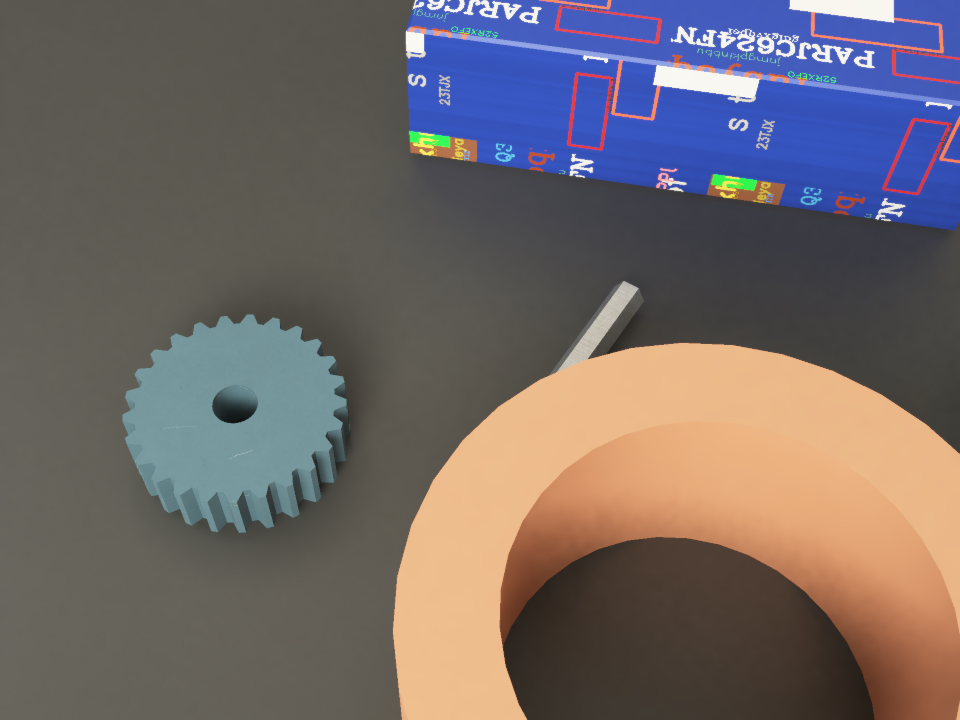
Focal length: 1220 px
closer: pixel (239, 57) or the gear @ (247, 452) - The gear @ (247, 452)
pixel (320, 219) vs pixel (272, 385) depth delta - 4 cm
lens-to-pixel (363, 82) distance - 34 cm
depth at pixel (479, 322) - 29 cm
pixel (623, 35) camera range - 29 cm
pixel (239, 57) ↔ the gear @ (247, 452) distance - 14 cm
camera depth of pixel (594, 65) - 29 cm
